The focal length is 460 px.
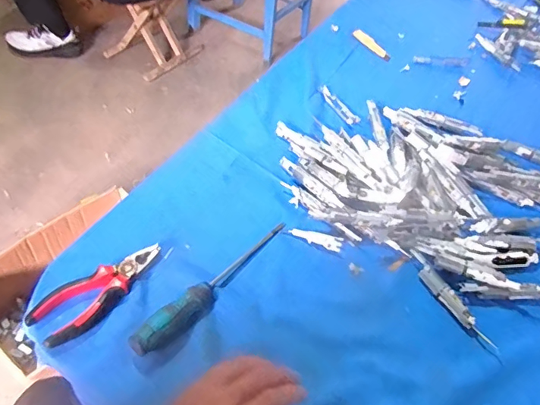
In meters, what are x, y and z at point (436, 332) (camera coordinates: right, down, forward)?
(0.197, 0.154, 0.553)

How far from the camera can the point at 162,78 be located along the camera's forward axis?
1.806 m

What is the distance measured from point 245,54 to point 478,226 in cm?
153.7

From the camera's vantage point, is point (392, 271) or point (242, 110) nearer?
point (392, 271)

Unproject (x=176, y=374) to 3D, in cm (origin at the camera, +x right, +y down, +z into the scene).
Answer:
(-9.9, 18.2, 49.2)

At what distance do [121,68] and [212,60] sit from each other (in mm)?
373

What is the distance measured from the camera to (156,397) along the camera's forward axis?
481 millimetres

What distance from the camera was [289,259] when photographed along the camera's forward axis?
596 mm

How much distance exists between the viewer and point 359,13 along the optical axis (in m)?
1.028

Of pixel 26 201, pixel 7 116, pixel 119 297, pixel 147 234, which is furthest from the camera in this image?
pixel 7 116

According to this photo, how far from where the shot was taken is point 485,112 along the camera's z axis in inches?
33.08

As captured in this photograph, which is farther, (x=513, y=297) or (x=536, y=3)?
(x=536, y=3)

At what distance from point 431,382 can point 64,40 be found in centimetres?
181.8

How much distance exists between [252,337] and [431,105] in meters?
0.539

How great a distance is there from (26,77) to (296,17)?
1100 mm

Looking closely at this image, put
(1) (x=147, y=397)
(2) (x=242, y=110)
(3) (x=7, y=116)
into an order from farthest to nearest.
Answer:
(3) (x=7, y=116) > (2) (x=242, y=110) > (1) (x=147, y=397)

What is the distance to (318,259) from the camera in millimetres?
603

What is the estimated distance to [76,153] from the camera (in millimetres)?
1508

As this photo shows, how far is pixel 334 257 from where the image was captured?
0.604 meters

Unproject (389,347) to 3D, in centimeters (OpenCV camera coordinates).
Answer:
(13.8, 16.8, 53.9)

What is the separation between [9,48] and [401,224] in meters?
1.815

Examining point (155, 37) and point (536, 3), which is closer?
point (536, 3)

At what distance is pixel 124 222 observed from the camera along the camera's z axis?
0.608 m
